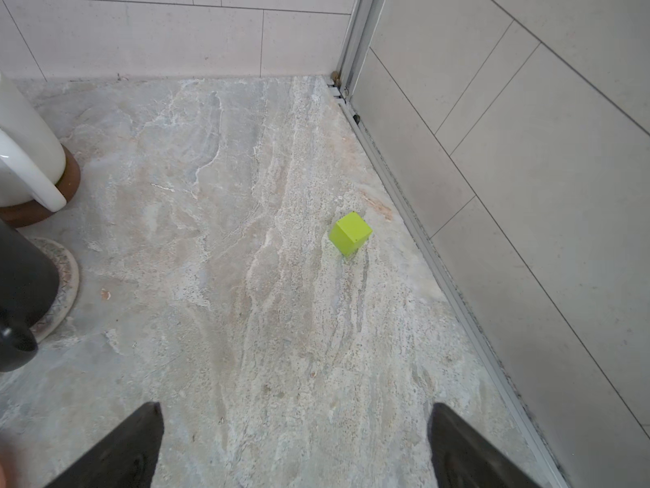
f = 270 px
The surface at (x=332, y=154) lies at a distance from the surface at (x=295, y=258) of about 6.7 in.
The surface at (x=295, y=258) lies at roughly 11.6 in from the camera.
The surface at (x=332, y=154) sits 15.6 in from the camera.
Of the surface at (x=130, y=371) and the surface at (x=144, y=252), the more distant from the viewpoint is the surface at (x=144, y=252).
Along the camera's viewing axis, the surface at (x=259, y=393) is 8.7 in out.
